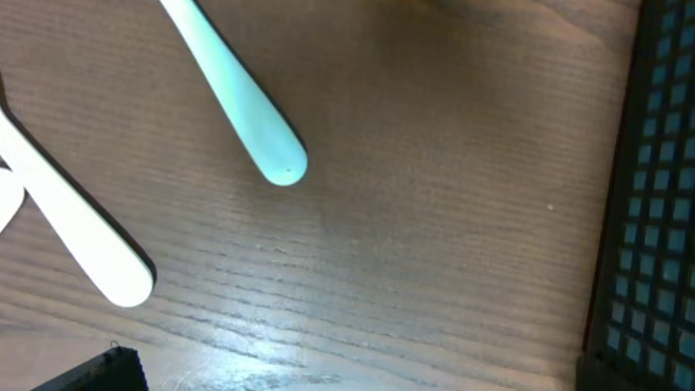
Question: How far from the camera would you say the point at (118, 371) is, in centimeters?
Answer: I'd say 8.9 cm.

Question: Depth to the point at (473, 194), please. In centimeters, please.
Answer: Estimated at 22.9 cm.

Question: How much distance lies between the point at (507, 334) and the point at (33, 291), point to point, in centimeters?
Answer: I get 22.8 cm.

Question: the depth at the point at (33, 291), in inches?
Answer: About 8.5 in.

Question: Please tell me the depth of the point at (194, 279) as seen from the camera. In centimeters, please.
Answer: Estimated at 22.1 cm.

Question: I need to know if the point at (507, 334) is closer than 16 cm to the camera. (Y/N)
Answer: N

